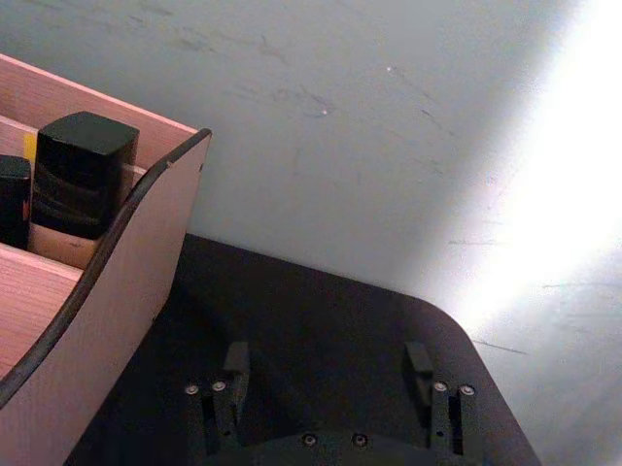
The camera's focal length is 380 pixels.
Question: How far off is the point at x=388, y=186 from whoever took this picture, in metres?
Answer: 0.367 m.

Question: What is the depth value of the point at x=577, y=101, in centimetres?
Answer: 33.4 cm.

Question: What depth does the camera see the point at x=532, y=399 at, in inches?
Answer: 21.4 in.

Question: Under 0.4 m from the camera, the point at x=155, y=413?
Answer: Yes.

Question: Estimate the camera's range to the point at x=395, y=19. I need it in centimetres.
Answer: 29.6 cm.

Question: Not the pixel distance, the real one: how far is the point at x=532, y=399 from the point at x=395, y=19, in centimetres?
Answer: 53.9 cm.

